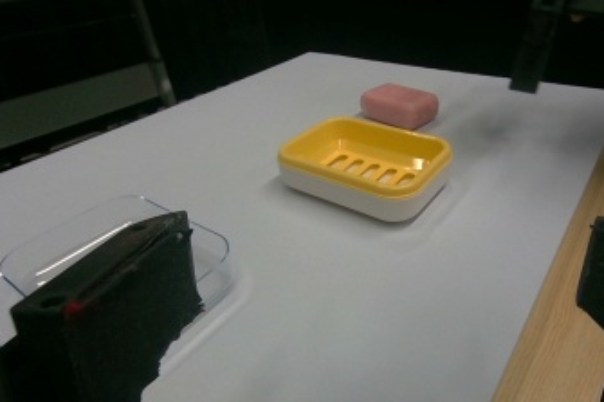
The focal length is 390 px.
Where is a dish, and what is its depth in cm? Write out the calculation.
Location: (365, 164)
Edges: (281, 147), (442, 187)
Span in pixels = √((442 − 281)² + (187 − 147)²) = 166 px
Actual span ≈ 13.7 cm
Depth = focal length × actual span ÷ span in pixels = 390 × 13.7 ÷ 166 = 32.2 cm
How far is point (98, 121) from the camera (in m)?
1.702
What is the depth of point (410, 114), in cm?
41.1
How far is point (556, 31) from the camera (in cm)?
30.4
